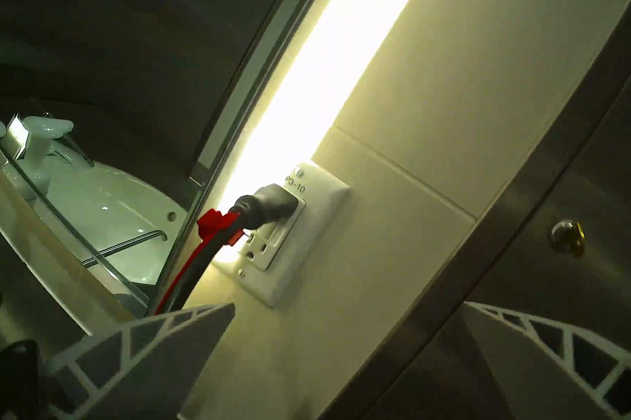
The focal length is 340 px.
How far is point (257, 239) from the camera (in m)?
0.225
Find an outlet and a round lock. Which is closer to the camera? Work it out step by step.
Outlet: at (289, 235), depth ≈ 22.3 cm
Round lock: at (565, 237), depth ≈ 18.8 cm
Compare the depths: 18.8 < 22.3
Answer: round lock
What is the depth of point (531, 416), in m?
0.078
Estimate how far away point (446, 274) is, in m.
0.202
